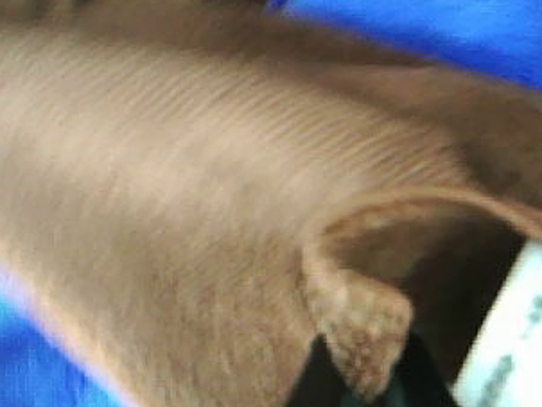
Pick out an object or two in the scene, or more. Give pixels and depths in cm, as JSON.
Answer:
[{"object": "reddish-brown towel", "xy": [149, 160], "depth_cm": 13.6}]

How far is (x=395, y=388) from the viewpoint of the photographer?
99mm

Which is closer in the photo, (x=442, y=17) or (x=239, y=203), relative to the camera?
(x=239, y=203)

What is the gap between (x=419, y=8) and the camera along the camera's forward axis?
0.164 metres

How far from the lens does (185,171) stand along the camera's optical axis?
135mm

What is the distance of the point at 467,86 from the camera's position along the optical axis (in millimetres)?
136

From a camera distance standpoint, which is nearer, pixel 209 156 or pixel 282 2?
pixel 209 156

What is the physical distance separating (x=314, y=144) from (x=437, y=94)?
0.072 feet

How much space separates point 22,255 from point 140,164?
0.074ft

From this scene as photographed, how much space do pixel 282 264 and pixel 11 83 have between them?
52 millimetres

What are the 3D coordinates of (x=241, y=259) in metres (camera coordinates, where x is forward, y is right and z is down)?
(0.131, -0.004, 0.008)

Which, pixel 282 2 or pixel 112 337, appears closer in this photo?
pixel 112 337

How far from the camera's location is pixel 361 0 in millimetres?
169

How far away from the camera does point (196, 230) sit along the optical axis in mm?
134

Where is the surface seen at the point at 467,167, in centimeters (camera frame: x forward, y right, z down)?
(12.1, 2.7, -0.5)

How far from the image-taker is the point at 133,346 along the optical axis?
0.135 m

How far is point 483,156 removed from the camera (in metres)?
0.124
